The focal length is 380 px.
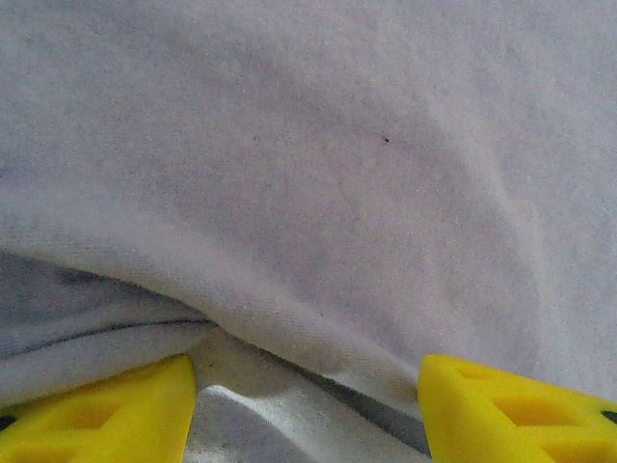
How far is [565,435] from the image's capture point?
0.06m

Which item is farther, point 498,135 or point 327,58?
point 498,135

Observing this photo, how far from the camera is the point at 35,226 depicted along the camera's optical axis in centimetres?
7.0

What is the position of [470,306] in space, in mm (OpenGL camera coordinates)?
(58, -25, -130)

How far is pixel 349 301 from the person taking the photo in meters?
0.11

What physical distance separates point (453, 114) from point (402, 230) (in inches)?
1.65

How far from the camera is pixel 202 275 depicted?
0.264 ft

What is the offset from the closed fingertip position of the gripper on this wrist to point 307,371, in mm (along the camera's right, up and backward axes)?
(0, -2, -8)

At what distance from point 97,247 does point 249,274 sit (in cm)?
3.3

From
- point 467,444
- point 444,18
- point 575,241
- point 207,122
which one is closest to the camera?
point 467,444

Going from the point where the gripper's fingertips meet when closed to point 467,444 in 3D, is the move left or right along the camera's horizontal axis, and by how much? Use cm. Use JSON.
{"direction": "right", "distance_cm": 2.9}

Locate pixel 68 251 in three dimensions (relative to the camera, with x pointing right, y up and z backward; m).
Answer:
(-0.045, -0.004, -0.071)

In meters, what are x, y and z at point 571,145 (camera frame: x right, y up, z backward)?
(0.105, 0.034, -0.146)

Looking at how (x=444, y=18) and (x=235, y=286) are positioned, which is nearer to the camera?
(x=235, y=286)

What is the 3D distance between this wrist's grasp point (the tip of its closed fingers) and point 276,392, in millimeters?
12

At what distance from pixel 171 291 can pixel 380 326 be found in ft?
0.21

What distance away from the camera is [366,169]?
11.0 centimetres

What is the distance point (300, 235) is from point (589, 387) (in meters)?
0.15

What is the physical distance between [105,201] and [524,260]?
0.14 meters

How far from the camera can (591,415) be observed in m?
0.06

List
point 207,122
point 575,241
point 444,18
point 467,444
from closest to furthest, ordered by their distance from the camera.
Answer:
point 467,444 → point 207,122 → point 444,18 → point 575,241

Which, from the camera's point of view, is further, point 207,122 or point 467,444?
point 207,122

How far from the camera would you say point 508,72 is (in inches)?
5.14

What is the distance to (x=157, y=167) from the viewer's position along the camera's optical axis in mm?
88

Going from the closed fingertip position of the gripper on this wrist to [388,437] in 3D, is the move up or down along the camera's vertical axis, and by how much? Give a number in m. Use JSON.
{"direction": "down", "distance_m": 0.025}

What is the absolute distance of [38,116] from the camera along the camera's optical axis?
0.08 meters

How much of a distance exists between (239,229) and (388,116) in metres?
0.06
